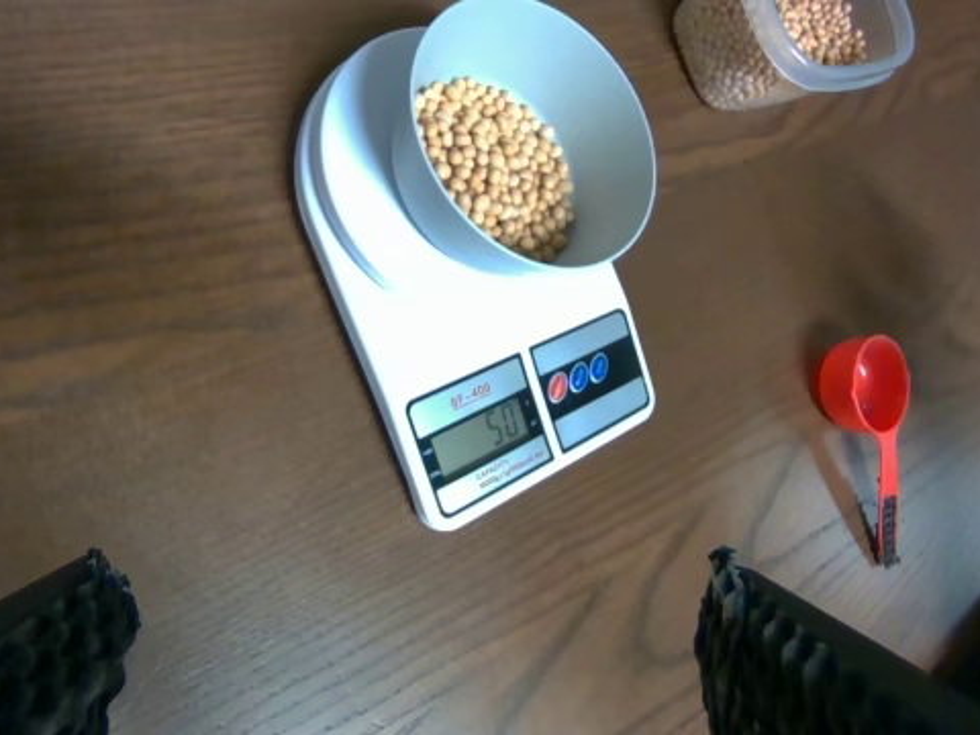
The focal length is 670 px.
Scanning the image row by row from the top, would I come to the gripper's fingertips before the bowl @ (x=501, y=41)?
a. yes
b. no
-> b.
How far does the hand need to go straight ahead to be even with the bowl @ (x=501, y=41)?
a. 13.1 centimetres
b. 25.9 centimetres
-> b.
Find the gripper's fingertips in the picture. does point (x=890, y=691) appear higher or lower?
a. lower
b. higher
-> a.
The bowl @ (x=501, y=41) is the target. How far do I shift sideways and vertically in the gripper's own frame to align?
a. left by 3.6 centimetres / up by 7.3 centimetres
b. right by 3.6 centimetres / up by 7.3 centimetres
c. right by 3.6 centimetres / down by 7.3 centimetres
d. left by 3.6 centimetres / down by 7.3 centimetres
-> b.
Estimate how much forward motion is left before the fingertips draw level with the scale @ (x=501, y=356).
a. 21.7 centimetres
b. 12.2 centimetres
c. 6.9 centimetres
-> a.
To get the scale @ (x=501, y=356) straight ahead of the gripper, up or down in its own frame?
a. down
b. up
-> a.
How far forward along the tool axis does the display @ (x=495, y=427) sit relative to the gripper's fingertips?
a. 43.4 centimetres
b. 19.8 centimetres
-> b.
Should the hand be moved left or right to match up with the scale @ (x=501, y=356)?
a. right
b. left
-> a.
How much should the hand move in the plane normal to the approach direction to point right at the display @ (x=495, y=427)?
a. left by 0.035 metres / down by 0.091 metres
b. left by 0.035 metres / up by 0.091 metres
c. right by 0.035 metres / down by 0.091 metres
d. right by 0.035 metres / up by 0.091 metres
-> c.
